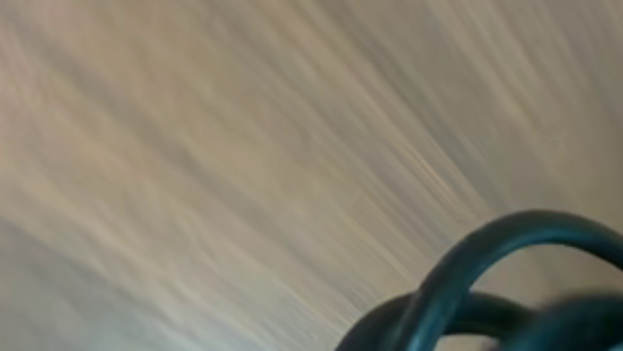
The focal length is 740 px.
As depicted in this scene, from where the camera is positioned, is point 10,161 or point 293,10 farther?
point 293,10

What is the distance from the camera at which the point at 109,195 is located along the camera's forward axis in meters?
0.28

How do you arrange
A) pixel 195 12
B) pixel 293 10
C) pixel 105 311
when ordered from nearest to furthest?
1. pixel 105 311
2. pixel 195 12
3. pixel 293 10

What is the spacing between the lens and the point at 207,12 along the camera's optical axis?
0.995 ft

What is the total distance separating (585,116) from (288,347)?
282mm

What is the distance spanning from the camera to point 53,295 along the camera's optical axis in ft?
0.85

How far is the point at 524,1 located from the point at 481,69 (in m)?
0.06

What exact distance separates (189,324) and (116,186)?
0.208 feet

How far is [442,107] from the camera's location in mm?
399

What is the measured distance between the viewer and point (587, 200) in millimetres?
500

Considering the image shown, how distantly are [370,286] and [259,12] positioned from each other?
14.0 cm

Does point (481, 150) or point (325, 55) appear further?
point (481, 150)

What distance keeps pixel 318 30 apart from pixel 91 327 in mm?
163

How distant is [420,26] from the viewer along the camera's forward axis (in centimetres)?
38.6

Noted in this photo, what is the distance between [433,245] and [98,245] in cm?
19.0

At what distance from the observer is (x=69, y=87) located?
0.27 metres

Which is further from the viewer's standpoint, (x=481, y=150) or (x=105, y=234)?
(x=481, y=150)

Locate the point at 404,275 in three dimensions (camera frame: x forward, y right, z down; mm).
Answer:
(380, 49, 52)

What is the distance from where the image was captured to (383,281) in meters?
0.37

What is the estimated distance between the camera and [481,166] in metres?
0.42

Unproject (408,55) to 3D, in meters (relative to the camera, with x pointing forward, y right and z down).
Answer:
(0.381, 0.050, -0.060)

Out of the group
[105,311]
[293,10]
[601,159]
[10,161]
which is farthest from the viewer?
[601,159]

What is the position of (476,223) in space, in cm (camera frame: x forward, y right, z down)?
(41.8, 9.5, 2.8)
